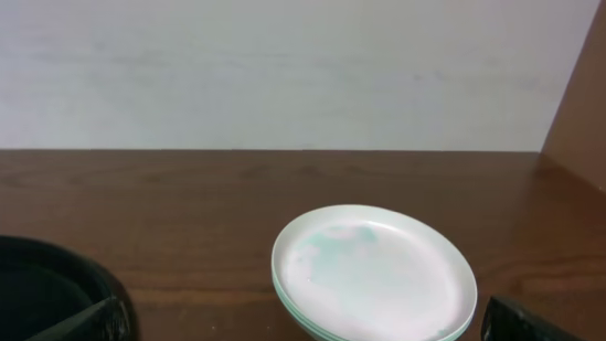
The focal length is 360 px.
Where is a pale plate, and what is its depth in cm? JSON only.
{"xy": [374, 277], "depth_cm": 34.5}
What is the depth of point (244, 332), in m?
0.294
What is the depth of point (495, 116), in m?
0.652
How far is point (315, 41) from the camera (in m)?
0.554
